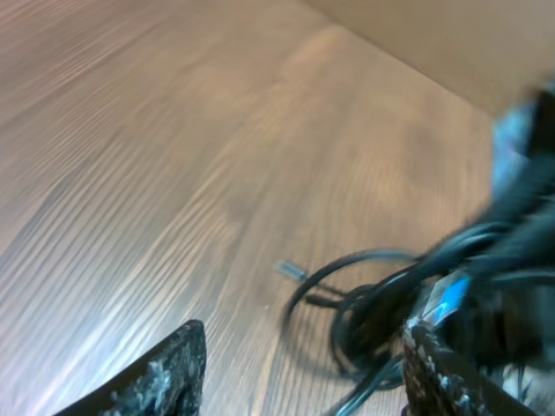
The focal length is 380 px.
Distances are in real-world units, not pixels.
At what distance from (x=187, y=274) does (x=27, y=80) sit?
0.314m

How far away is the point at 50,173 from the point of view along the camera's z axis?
1.401 feet

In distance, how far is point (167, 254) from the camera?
41.6 cm

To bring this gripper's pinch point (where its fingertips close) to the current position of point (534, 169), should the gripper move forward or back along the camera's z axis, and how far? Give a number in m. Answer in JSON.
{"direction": "forward", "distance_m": 0.046}

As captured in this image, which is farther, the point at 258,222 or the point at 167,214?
the point at 258,222

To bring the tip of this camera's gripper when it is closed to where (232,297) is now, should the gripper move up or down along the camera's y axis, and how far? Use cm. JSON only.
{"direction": "down", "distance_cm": 6.3}

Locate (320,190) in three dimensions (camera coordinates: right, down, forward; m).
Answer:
(0.062, -0.025, 0.526)

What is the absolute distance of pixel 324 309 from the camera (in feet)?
1.427

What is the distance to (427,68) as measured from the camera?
2.516ft

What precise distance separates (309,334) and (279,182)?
203 millimetres

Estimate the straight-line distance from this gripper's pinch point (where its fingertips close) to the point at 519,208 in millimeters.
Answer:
102

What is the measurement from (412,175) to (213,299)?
381 mm

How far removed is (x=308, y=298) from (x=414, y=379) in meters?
0.355

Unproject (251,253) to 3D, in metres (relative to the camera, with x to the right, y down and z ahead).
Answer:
(-0.029, 0.054, 0.445)

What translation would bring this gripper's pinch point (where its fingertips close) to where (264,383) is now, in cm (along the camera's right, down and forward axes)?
(-2.0, 14.1, 28.1)

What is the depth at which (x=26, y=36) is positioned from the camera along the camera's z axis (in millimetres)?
515

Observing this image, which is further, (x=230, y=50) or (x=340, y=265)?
(x=230, y=50)

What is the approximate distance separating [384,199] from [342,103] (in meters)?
0.196

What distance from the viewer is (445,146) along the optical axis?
2.197 ft

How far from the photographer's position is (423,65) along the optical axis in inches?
30.07

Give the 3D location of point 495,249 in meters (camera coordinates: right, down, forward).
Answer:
(0.084, 0.016, 0.137)

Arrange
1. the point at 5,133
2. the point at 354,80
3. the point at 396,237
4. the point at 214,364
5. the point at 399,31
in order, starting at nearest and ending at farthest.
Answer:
the point at 214,364
the point at 5,133
the point at 396,237
the point at 354,80
the point at 399,31

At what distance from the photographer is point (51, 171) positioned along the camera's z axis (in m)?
0.428

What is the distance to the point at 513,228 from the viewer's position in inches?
5.36

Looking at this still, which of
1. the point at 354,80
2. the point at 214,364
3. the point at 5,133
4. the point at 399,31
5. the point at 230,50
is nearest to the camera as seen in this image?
the point at 214,364

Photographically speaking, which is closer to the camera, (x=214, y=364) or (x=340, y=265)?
(x=214, y=364)

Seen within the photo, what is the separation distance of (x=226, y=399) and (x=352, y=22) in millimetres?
724
